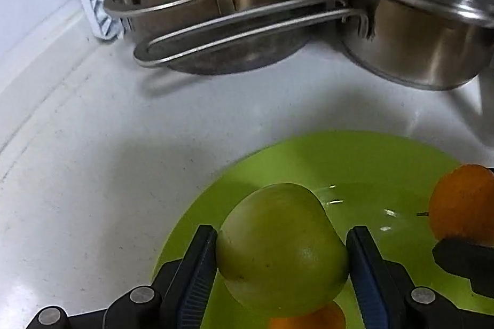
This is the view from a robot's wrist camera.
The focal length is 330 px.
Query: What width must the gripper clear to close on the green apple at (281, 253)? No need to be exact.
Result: 41 mm
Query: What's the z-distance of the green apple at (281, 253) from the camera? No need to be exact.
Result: 97 mm
